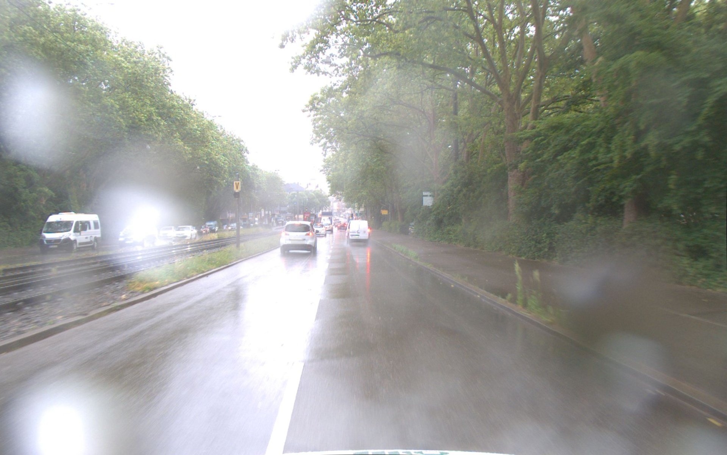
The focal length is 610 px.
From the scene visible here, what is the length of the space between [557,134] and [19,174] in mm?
37961

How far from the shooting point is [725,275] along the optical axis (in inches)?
484

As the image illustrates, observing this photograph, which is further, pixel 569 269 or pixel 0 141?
pixel 0 141

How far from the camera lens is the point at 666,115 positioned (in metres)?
14.3

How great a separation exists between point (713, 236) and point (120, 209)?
63.8 meters

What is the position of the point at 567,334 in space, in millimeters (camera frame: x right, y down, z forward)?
(2787, 1488, 8605)

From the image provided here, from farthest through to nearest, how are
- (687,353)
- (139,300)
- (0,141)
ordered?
(0,141) > (139,300) > (687,353)

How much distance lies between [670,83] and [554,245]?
34.7ft

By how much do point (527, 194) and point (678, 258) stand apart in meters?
11.7

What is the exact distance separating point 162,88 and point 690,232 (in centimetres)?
5763

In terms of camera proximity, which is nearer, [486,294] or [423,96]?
[486,294]

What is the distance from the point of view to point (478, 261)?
22840mm

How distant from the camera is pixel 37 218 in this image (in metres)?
48.9

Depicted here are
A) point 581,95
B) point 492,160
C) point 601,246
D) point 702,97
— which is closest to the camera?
point 702,97

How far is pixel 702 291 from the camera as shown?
39.3ft

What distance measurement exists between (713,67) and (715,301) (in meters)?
5.06

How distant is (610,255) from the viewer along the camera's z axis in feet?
56.7

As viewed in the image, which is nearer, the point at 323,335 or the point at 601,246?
the point at 323,335

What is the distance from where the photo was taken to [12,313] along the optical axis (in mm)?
10343

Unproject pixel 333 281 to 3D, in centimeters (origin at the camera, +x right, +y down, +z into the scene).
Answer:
(-96, 147, 1640)

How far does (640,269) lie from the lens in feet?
50.0

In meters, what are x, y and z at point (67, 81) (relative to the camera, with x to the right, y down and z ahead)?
(-22.08, -9.95, 44.80)

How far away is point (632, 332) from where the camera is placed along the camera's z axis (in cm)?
820
